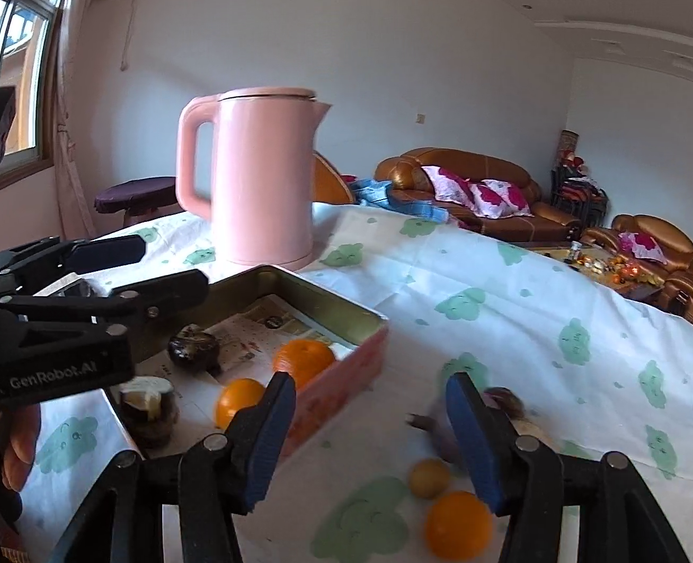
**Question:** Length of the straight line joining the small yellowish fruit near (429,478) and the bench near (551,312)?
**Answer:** 28 centimeters.

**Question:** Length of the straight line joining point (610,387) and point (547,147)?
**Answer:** 440 centimeters.

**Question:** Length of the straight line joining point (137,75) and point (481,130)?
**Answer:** 322 centimeters.

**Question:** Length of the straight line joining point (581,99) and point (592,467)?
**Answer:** 503 centimeters.

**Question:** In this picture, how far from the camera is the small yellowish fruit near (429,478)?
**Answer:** 15 centimeters.

